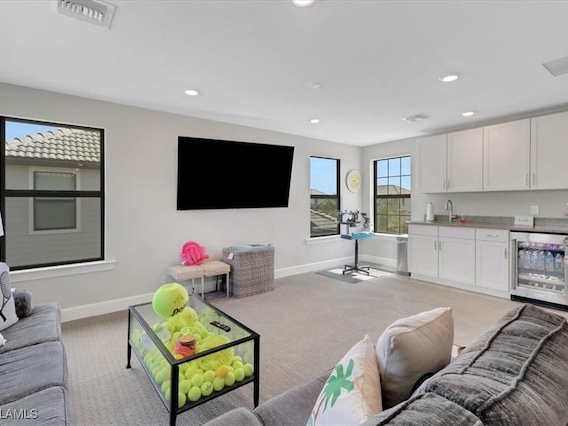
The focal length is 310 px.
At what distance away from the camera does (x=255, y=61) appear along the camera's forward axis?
255 centimetres

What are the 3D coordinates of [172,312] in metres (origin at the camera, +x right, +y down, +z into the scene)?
(-0.73, 0.66, 2.03)

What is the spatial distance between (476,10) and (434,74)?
95 centimetres

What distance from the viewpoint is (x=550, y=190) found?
392 cm

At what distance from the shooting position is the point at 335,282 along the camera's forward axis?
15.7 feet

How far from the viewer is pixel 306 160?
214 inches

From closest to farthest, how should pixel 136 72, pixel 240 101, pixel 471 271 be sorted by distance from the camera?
1. pixel 136 72
2. pixel 240 101
3. pixel 471 271

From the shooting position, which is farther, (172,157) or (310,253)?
(310,253)

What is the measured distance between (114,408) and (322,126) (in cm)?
413

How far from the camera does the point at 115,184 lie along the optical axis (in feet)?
11.8

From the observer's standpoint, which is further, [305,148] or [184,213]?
[305,148]

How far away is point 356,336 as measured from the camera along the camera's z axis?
2.92 metres

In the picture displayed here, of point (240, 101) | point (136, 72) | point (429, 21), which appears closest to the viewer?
point (429, 21)

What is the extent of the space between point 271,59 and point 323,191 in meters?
3.54

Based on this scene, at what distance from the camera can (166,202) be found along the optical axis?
13.0ft

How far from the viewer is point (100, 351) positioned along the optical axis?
105 inches

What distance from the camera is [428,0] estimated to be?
5.80 ft

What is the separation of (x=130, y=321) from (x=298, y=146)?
12.6ft

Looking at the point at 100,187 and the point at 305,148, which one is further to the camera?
the point at 305,148

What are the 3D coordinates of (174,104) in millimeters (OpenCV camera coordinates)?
(-1294, -1283, 3643)

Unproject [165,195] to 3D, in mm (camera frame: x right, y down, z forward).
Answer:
(-1517, -229, 3951)

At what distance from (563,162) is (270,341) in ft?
13.0

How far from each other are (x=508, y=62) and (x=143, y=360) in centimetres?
361
